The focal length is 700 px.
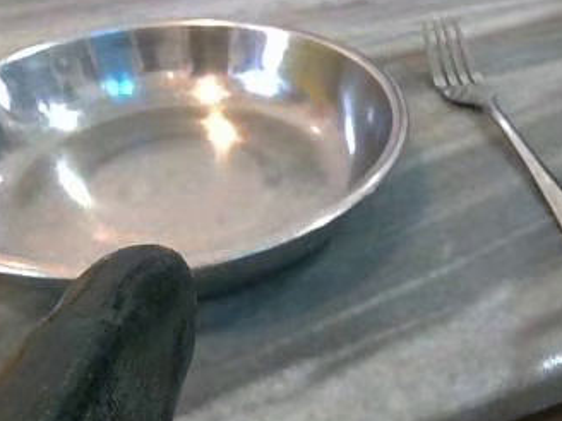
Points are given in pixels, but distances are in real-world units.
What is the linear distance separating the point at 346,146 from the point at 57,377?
0.659 feet

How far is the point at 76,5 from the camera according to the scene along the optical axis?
411 millimetres

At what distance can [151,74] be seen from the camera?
0.971ft

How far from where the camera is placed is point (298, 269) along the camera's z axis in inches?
8.83

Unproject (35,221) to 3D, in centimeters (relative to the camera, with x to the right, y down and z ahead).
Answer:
(-8.2, 0.4, 24.6)

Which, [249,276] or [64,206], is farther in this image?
[64,206]

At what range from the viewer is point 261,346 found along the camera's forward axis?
20.1cm

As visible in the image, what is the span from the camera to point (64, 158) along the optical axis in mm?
271

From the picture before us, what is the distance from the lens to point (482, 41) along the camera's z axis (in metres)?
0.361

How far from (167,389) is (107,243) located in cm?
15.4

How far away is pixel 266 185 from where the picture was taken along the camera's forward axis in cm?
25.7

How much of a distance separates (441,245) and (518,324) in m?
0.041

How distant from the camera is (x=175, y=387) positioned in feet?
0.316

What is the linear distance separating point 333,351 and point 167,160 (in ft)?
0.367

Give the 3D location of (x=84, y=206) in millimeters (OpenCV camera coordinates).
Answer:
(-68, -1, 255)

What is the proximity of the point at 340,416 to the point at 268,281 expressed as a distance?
5.5 cm

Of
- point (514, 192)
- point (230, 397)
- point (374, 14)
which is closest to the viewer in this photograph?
point (230, 397)

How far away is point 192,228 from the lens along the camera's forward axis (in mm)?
243

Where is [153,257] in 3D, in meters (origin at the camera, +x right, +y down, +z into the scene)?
(-0.016, 0.006, 0.094)

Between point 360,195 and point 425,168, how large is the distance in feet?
0.236

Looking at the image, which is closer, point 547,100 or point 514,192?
point 514,192

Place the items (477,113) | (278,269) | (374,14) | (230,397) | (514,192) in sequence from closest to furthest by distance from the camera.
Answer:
1. (230,397)
2. (278,269)
3. (514,192)
4. (477,113)
5. (374,14)

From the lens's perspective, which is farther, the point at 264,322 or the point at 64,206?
the point at 64,206
